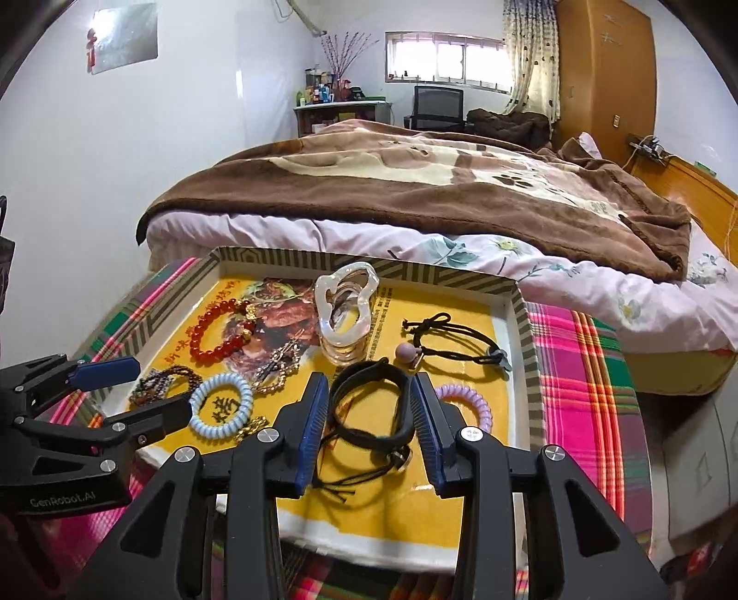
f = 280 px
Q: Out of pixel 246,416 and pixel 204,330, which is closer in?
A: Pixel 246,416.
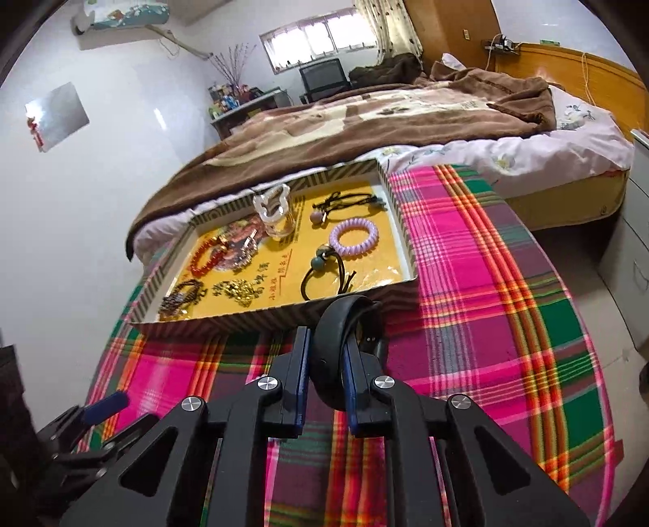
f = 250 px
Q: Out of pixel 264,411 and pixel 445,75, which is closer in?
A: Pixel 264,411.
